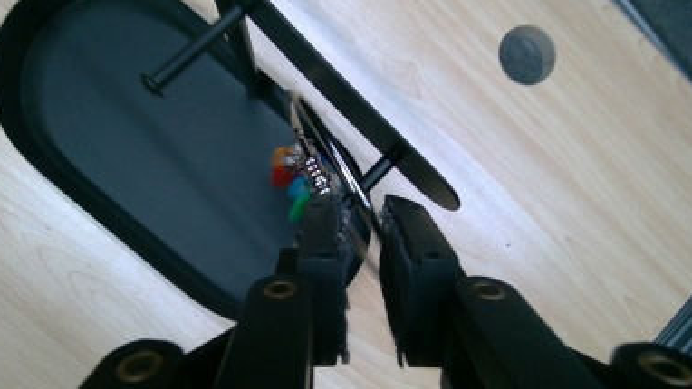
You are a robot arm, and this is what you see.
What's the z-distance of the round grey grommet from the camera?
about 327 millimetres

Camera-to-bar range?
about 124 millimetres

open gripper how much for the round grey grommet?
about 49 millimetres

